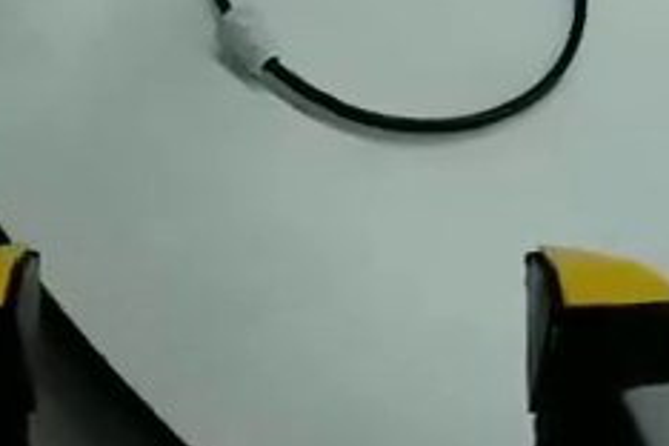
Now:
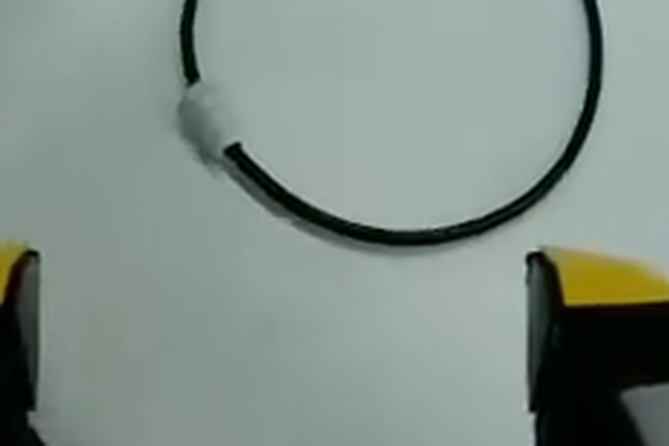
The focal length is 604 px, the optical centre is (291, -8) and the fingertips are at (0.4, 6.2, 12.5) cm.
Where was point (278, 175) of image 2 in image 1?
[311, 85]
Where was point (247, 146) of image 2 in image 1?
[283, 60]
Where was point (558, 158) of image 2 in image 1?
[554, 65]
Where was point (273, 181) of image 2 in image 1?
[309, 87]
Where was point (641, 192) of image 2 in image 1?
[625, 119]
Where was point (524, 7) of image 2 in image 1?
out of view
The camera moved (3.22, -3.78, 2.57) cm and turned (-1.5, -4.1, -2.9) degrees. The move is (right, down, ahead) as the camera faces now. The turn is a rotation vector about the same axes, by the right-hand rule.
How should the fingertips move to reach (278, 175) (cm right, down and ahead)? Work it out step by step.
In image 1: (311, 85)
Lens distortion: small
With the camera's turn undone = (311, 85) rotated by (1.5, 4.1, 2.9) degrees = (350, 71)
Disparity in y = 71 - 175 = -104 px
Pixels from centre = 71 - (-8) = 79 px
Depth = (focal length × move down - pixels from centre × move ahead) / disparity = (604 × (-3.78) - 79 × 2.57) / (-104) = (-2283.12 - 203.03) / (-104) = -2486.15 / (-104) = 23.9 cm
Right of the camera ≈ -0.5 cm
Down from the camera ≈ 7.5 cm
Offset = (right, down, depth) - fingertips = (-0.5, 7.5, 23.9) - (0.4, 6.2, 12.5) = (-0.9, 1.3, 11.4) cm
Is that point where the fingertips would close? no
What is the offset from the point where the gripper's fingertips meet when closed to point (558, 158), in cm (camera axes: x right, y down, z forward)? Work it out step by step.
In image 1: (554, 65)
Lens distortion: too large to triangulate
Depth ≈ 23.1 cm
Right of the camera ≈ 11.3 cm
Down from the camera ≈ 7.1 cm
Offset = (right, down, depth) - fingertips = (11.3, 7.1, 23.1) - (0.4, 6.2, 12.5) = (10.9, 0.9, 10.6) cm
Is that point where the fingertips would close? no
